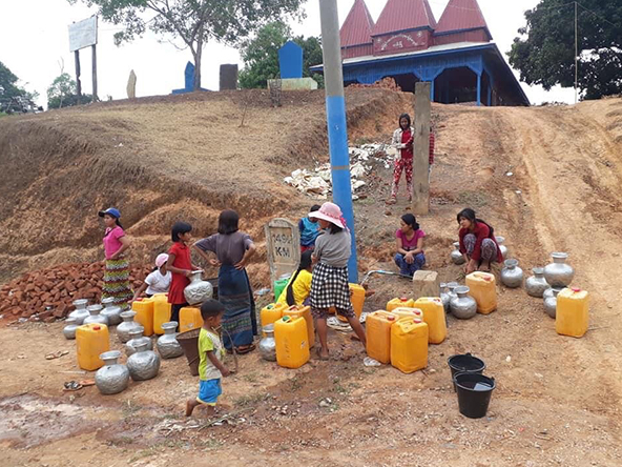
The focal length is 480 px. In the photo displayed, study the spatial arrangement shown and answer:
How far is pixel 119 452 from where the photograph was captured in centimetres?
349

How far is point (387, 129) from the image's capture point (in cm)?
1421

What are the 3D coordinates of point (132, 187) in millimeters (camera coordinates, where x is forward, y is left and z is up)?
(9727, 3580, 919)

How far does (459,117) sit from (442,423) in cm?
1230

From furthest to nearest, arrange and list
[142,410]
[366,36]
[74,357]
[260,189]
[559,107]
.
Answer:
[366,36] > [559,107] > [260,189] > [74,357] > [142,410]

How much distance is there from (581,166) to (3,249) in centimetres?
1235

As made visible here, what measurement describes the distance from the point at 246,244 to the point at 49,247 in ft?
23.2

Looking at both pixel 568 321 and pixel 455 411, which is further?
pixel 568 321

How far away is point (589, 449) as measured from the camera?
3098 millimetres

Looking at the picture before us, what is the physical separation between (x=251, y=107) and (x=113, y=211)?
9767 mm

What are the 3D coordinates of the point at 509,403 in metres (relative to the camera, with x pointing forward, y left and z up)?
(3.71, -1.52, -1.30)

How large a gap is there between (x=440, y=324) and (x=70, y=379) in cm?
386

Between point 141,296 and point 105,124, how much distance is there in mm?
6651

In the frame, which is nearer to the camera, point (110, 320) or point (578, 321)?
point (578, 321)

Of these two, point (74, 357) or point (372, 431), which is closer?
point (372, 431)

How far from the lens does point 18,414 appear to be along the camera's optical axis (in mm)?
4389

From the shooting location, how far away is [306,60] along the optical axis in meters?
28.8

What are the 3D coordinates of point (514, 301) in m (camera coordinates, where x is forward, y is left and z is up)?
(5.56, -2.34, -0.78)

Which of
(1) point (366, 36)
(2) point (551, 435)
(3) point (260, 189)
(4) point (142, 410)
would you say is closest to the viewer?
(2) point (551, 435)

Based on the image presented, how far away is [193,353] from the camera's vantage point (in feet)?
15.3

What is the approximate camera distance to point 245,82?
28149mm

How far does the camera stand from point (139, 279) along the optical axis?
7998 mm

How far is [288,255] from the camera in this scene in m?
6.16
